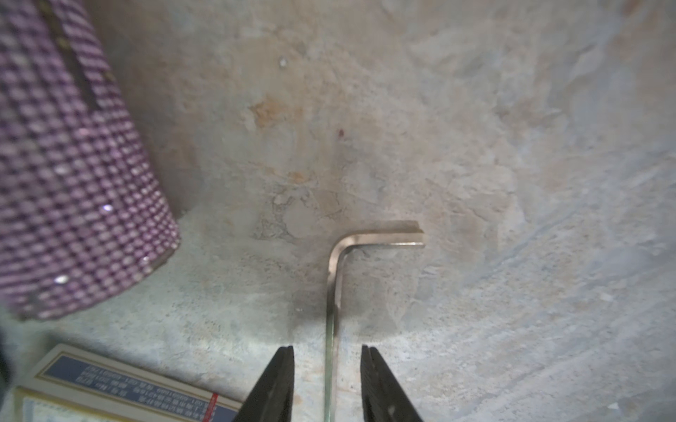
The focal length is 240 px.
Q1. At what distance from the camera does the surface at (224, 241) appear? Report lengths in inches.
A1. 3.2 in, roughly.

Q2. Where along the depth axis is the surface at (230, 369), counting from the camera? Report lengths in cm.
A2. About 10.7 cm from the camera.

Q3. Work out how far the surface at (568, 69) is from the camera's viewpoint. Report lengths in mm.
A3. The surface at (568, 69) sits about 61 mm away.

